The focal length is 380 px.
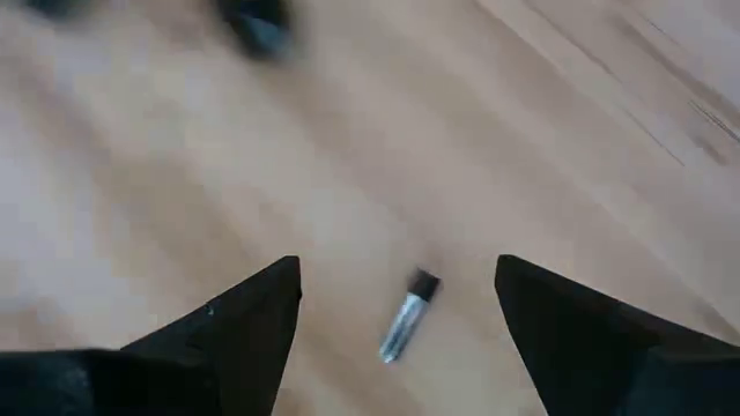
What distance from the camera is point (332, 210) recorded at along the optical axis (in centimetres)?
20.9

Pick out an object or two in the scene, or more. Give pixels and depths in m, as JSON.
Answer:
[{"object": "small silver battery", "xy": [404, 314], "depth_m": 0.201}]

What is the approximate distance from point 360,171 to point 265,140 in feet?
0.188

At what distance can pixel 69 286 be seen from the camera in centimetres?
20.3

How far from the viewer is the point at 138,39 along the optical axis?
22.4 centimetres

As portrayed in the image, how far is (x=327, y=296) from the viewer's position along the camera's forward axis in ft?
0.664

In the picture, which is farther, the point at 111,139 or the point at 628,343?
the point at 111,139

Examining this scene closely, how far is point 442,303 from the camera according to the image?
20.2 centimetres

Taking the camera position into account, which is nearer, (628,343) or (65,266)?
(628,343)

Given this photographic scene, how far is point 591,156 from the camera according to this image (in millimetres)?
212

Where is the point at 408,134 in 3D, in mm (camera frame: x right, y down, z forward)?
(24, -42, 214)

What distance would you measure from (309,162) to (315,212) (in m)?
0.029

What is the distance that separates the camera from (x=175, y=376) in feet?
0.152

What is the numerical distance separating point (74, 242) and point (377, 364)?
0.181m

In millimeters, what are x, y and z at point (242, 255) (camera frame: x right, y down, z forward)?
(-69, 27, 206)

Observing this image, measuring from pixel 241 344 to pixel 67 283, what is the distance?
20.0 cm

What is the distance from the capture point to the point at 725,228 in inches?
8.17
